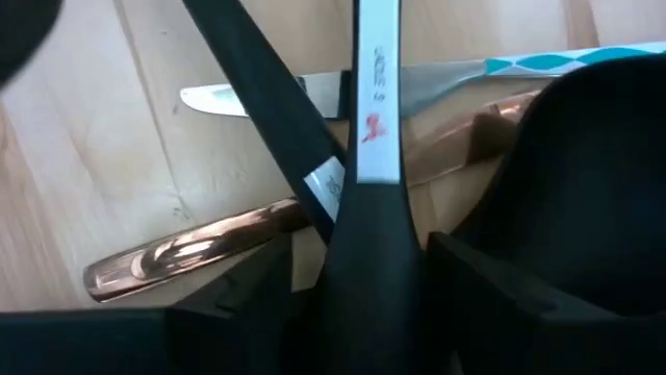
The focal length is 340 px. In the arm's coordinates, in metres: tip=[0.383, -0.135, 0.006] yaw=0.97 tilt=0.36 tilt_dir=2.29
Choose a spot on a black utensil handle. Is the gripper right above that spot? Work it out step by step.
Black utensil handle: at (306, 150)
Where the gripper would land: (366, 249)
Error right in the picture ≈ -0.019 m
Error up in the picture ≈ 0.032 m
Picture right, in the arm's axes = (cos(yaw), sin(yaw)) = (cos(0.97), sin(0.97)) = (0.565, 0.825)
Picture up, in the arm's axes = (-sin(yaw), cos(yaw)) = (-0.825, 0.565)
Move = error right × picture right + error up × picture up = -0.019 × (0.565, 0.825) + 0.032 × (-0.825, 0.565) = (-0.037, 0.002) m
Goal = tip + move = (0.383, -0.135) + (-0.037, 0.002) = (0.346, -0.133) m
Distance to move = √((-0.037)² + 0.002²) = 0.037 m
Lined up (within 0.02 m)? 0.037 ≥ 0.02, so no
